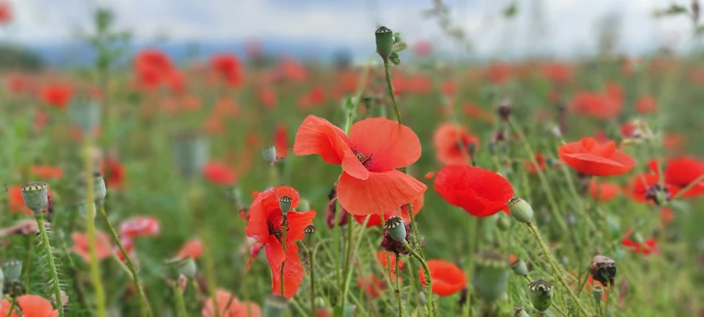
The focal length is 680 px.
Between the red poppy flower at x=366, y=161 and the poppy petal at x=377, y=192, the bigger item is the red poppy flower.
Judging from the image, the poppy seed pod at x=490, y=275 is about two centimetres long.
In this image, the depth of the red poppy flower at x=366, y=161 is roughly thirty-six centimetres.
